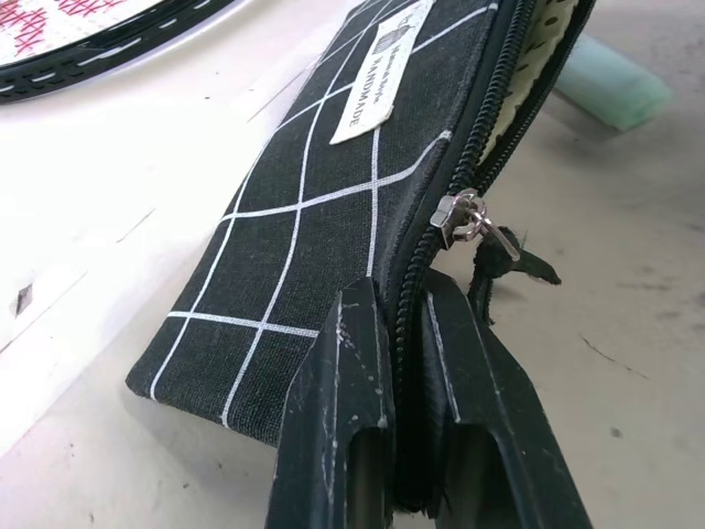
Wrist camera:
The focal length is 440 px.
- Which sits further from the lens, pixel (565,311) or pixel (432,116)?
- Pixel (565,311).
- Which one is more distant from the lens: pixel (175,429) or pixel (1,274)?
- Pixel (1,274).
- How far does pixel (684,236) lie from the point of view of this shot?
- 14.0 centimeters.
